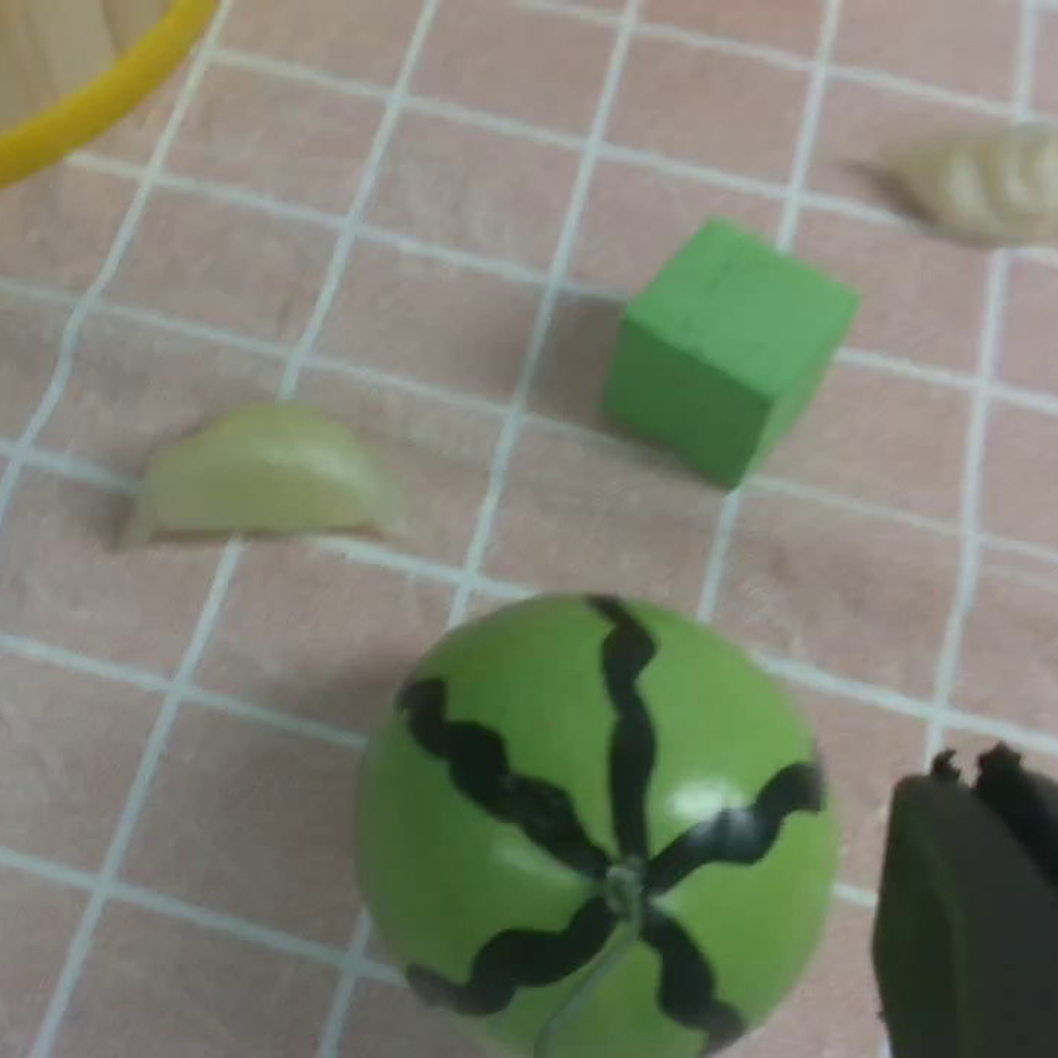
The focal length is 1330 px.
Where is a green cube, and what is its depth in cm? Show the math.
Position in the image: (732, 328)
Endpoints: (664, 445), (778, 251)
Size in pixels = sqrt((778 - 664)^2 + (445 - 251)^2) = 225 px
Physical size: about 4.5 cm
Distance from the camera = focal length * physical size / size in pixels = 1330 * 4.5 / 225 = 26.6 cm
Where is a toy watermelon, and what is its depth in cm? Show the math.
Position in the image: (601, 835)
Endpoints: (357, 826), (835, 826)
Size in pixels = 835 - 357 = 478 px
Physical size: about 7.1 cm
Distance from the camera = focal length * physical size / size in pixels = 1330 * 7.1 / 478 = 19.8 cm
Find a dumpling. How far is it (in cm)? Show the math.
Position in the image: (1007, 185)
Endpoints: (1009, 128), (1028, 241)
Size in pixels = sqrt((1028 - 1009)^2 + (241 - 128)^2) = 115 px
Physical size: about 2.6 cm
Distance from the camera = focal length * physical size / size in pixels = 1330 * 2.6 / 115 = 30.1 cm
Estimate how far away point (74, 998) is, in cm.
24.2
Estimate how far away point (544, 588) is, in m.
0.27
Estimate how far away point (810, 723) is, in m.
0.27
